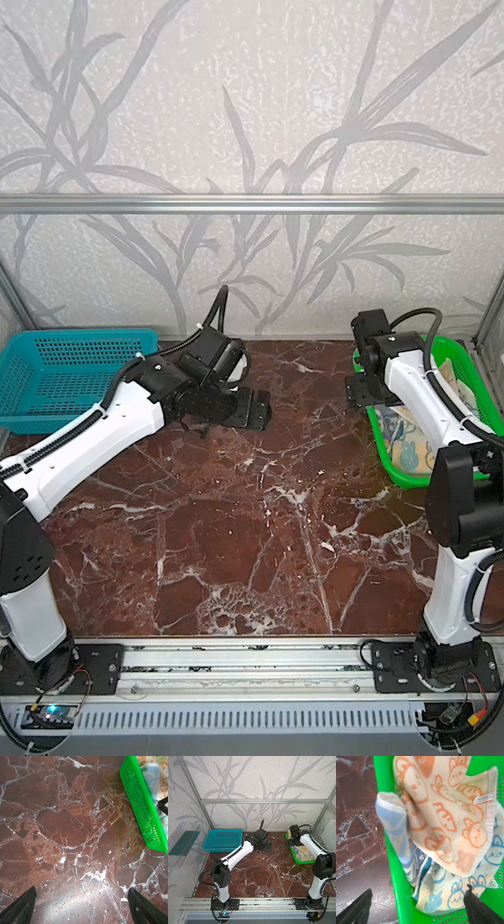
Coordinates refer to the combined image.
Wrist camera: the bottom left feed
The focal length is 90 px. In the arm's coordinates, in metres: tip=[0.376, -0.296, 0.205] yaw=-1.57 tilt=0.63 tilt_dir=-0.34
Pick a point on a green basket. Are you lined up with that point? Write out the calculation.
Green basket: pixel (136, 799)
Spot straight below the gripper: (65, 866)
Error right in the picture ≈ 0.218 m
Error up in the picture ≈ 0.195 m
Picture right, in the arm's axes = (cos(yaw), sin(yaw)) = (cos(-1.57), sin(-1.57)) = (0.001, -1.000)
Picture up, in the arm's axes = (-sin(yaw), cos(yaw)) = (1.000, 0.001)
Move = error right · picture right + error up · picture up = 0.218 · (0.001, -1.000) + 0.195 · (1.000, 0.001) = (0.195, -0.218) m
Goal = tip + move = (0.376, -0.296) + (0.195, -0.218) = (0.571, -0.514) m
Distance to move = √(0.195² + (-0.218)²) = 0.292 m
Lined up (within 0.02 m)? 0.292 ≥ 0.02, so no
